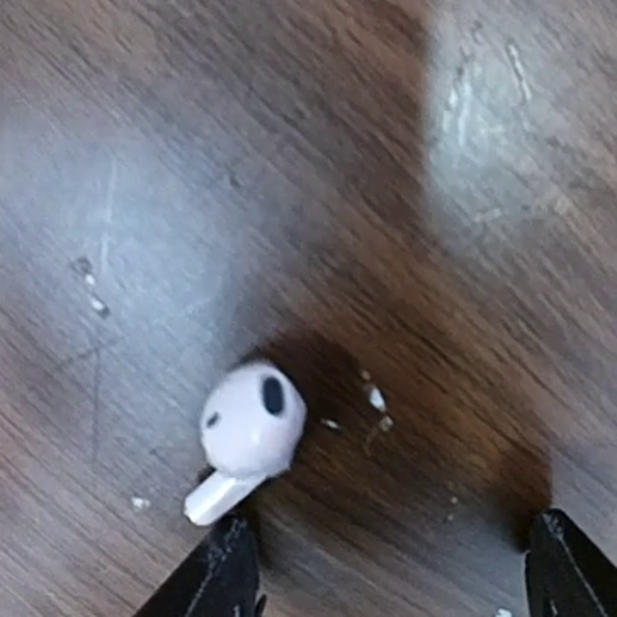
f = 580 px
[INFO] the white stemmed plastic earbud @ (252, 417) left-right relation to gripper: Left.
